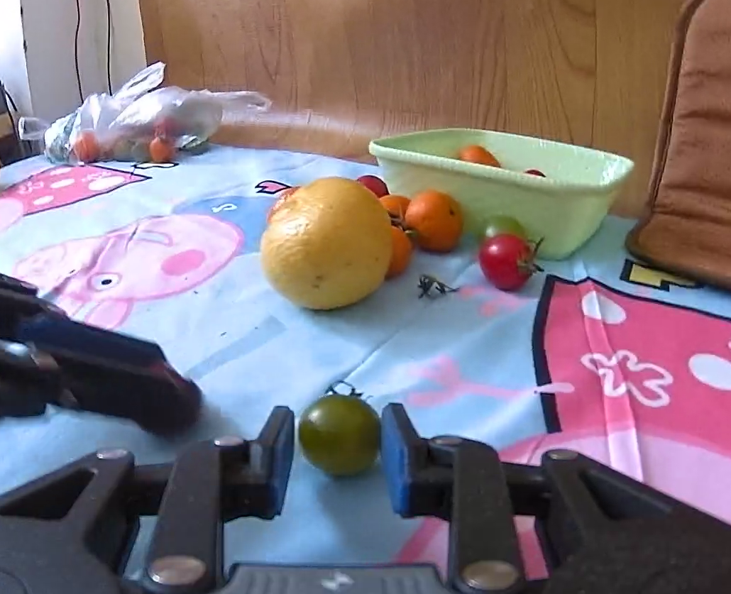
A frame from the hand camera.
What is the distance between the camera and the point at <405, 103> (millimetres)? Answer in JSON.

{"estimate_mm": 537}

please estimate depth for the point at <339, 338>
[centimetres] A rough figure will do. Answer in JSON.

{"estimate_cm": 24}

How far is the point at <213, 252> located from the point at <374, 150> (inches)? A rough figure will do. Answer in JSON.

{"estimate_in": 5}

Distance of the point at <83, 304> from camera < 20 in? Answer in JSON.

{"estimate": true}

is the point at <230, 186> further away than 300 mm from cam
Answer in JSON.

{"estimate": true}

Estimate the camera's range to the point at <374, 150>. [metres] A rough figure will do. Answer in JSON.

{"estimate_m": 0.35}

